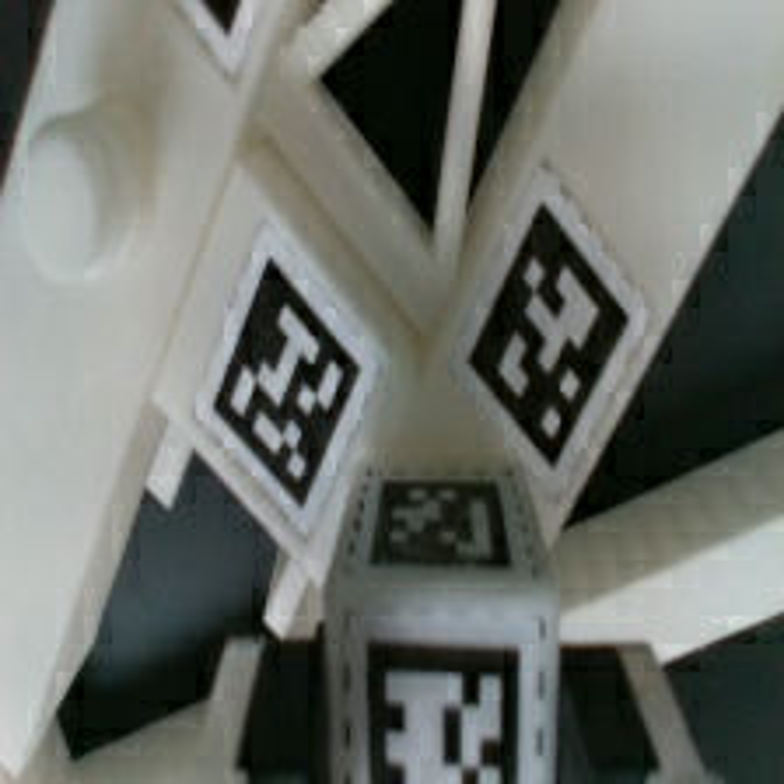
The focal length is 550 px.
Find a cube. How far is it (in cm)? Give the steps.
Position in the image: (442, 607)
Opposite edges: (327, 626), (554, 626)
Size in pixels = 554 − 327 = 227 px
True size ≈ 2.9 cm
Distance from the camera = focal length × true size ÷ size in pixels = 550 × 2.9 ÷ 227 = 7.0 cm
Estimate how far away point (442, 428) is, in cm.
10.3
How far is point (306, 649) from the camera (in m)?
0.076
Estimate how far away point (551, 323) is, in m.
0.098
